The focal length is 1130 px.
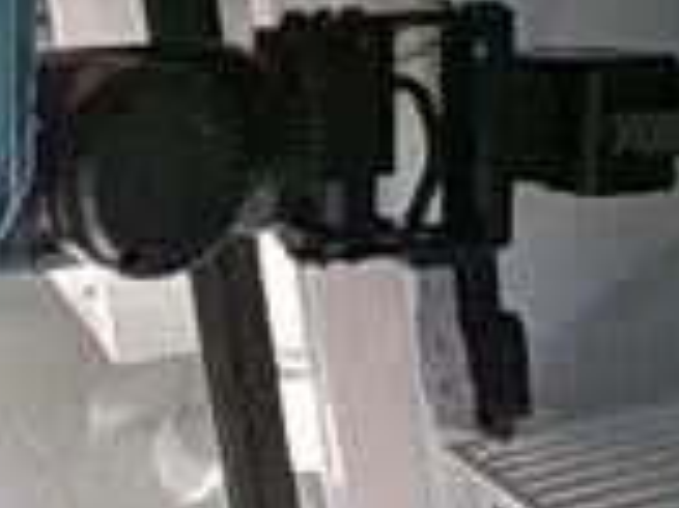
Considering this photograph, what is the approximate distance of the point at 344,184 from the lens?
45.0cm

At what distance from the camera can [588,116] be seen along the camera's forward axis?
18.25 inches

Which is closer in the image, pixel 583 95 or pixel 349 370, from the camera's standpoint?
pixel 583 95

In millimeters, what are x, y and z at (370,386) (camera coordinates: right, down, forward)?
(14, 73, 651)

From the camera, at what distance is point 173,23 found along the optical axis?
58.7 cm

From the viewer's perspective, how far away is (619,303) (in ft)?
2.29

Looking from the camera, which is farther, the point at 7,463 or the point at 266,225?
the point at 7,463

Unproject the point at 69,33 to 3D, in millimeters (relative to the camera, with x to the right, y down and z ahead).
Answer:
(-155, -128, 632)

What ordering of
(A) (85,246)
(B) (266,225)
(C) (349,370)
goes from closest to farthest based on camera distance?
(A) (85,246)
(B) (266,225)
(C) (349,370)

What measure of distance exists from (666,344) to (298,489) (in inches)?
9.11

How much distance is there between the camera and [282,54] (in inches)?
17.27

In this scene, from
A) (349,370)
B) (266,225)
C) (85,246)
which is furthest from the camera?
(349,370)

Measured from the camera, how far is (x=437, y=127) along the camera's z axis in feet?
1.60

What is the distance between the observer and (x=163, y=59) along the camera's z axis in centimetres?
40.1

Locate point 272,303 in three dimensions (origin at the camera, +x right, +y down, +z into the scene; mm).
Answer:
(-40, 28, 645)

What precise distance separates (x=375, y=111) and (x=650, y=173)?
0.11 metres

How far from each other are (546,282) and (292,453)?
0.17 m

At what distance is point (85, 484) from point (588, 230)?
0.34 metres

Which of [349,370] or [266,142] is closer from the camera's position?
[266,142]

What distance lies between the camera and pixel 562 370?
69.1 cm

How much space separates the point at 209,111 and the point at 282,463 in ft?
1.01

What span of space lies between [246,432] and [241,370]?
36 millimetres

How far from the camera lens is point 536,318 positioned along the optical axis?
680 mm
